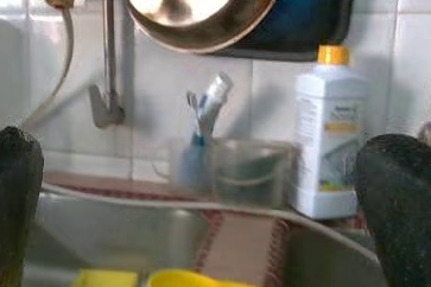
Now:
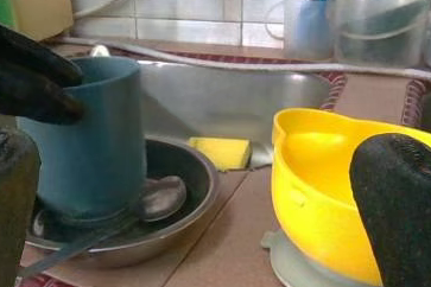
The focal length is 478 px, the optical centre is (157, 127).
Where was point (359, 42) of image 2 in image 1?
[232, 185]
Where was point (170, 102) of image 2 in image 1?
[61, 234]
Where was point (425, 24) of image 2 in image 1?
[284, 171]
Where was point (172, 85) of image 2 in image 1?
[64, 218]
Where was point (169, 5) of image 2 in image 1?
[64, 139]
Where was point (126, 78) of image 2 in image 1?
hidden
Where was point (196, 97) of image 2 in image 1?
[87, 230]
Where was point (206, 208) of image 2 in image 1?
out of view
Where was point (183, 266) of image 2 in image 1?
out of view
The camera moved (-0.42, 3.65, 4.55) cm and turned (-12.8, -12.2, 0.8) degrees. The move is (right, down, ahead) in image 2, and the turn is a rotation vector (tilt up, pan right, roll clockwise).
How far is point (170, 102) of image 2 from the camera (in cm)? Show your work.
In image 1: (61, 234)
Lens distortion: small
Without the rotation = (61, 234) rotated by (12.8, 12.2, -0.8) degrees = (166, 125)
Shift in y = 125 - 102 = 23 px
Pixels from centre = 125 - 127 = -2 px
Depth = (focal length * move down - pixels from centre * move ahead) / shift = (478 * 3.65 - (-2) * 4.55) / 23 = (1744.7 - (-9.1)) / 23 = 1753.8 / 23 = 76.3 cm
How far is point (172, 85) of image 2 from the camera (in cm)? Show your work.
In image 1: (64, 218)
Lens distortion: small
Without the rotation = (64, 218) rotated by (12.8, 12.2, -0.8) degrees = (169, 110)
Shift in y = 110 - 85 = 25 px
Pixels from centre = 110 - 127 = -17 px
Depth = (focal length * move down - pixels from centre * move ahead) / shift = (478 * 3.65 - (-17) * 4.55) / 25 = (1744.7 - (-77.35)) / 25 = 1822.05 / 25 = 72.9 cm
